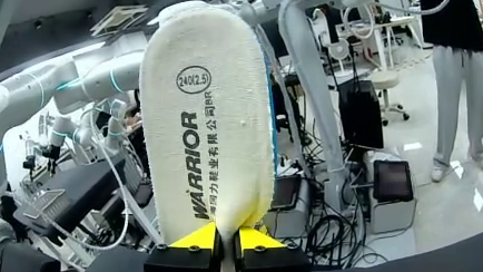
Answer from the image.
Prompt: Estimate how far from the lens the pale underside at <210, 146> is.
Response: 9.4 cm

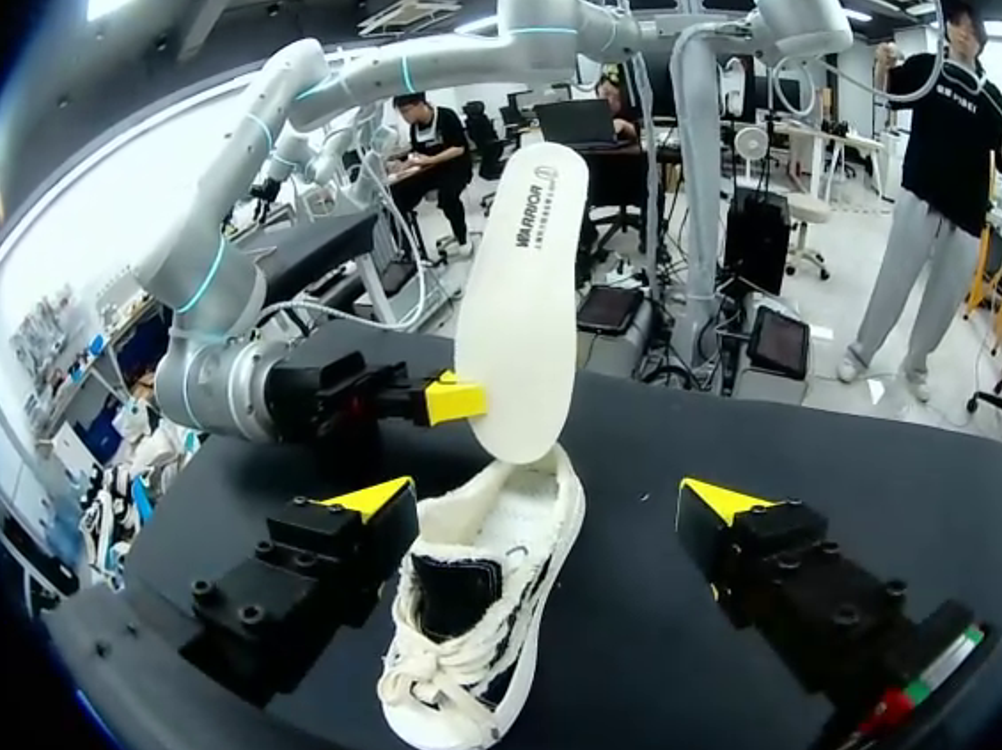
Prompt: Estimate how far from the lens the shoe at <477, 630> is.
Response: 15.1 cm

